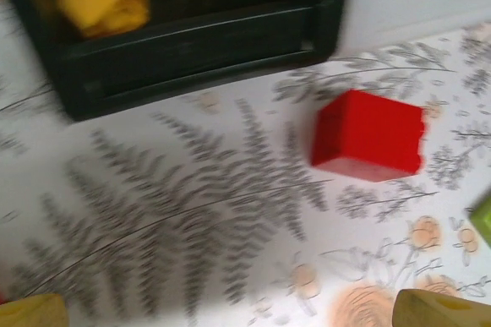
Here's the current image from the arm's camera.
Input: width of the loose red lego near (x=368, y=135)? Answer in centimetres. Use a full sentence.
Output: The breadth of the loose red lego near (x=368, y=135) is about 4.8 cm.
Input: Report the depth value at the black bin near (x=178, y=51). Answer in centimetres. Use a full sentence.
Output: The black bin near (x=178, y=51) lies at roughly 12.6 cm from the camera.
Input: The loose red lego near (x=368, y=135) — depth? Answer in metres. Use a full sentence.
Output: The distance from the camera to the loose red lego near (x=368, y=135) is 0.143 m.
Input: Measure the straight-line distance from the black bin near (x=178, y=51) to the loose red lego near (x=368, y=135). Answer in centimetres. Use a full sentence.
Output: The black bin near (x=178, y=51) and the loose red lego near (x=368, y=135) are 8.7 cm apart.
